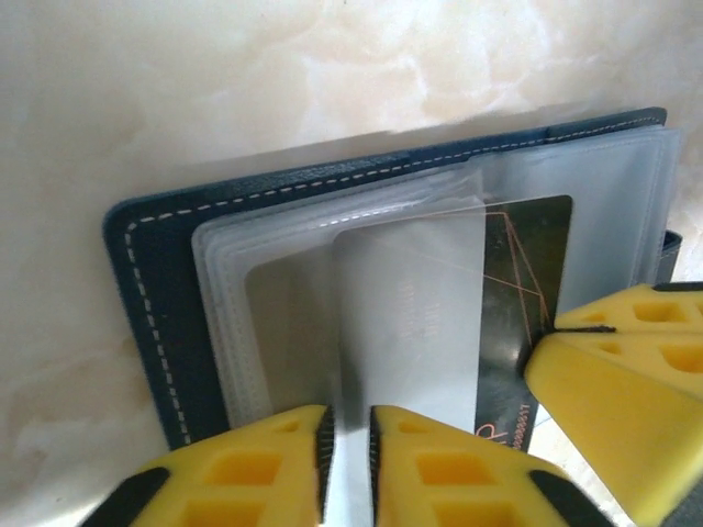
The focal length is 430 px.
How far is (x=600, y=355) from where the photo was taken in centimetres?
9.1

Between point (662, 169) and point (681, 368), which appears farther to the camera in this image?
point (662, 169)

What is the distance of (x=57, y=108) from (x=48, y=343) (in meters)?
0.04

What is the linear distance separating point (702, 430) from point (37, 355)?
0.377ft

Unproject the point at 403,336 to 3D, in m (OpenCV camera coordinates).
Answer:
(0.013, 0.015, 0.092)

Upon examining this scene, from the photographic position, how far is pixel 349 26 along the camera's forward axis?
0.257 ft

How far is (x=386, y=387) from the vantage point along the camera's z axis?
9.6 centimetres

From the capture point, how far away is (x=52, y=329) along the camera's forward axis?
7.0 centimetres

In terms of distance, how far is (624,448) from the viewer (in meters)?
0.09

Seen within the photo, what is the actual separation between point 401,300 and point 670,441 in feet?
0.19

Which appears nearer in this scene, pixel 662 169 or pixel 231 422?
pixel 231 422

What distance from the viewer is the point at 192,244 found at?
7.1cm

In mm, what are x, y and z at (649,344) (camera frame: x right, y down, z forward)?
(65, 17, 92)

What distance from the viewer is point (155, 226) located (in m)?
0.07

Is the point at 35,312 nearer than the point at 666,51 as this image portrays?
Yes

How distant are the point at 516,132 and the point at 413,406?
0.07m

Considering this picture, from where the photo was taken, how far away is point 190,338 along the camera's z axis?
76 mm

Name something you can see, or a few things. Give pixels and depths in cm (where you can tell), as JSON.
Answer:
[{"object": "clear sleeve", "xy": [408, 318]}, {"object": "black card", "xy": [524, 265], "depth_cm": 9.8}]
